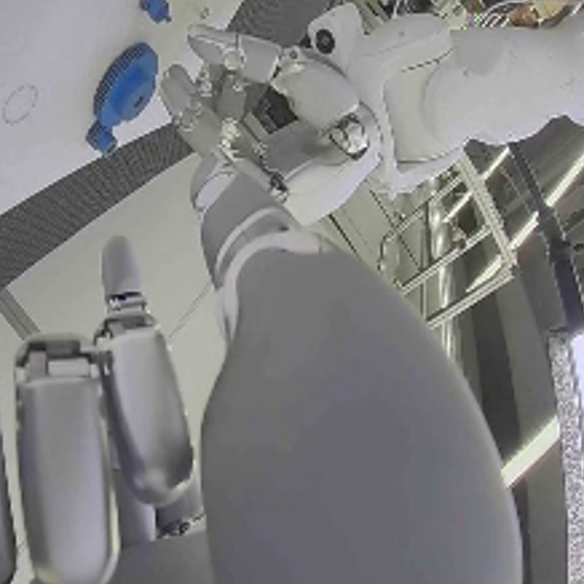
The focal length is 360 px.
| deeper object, pixel (178, 49) vs pixel (57, 73) | pixel (178, 49) |
| viewer distance to the gear (mm) | 229 |
| pixel (20, 143) depth value (mm) | 178 |
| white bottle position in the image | Not found |
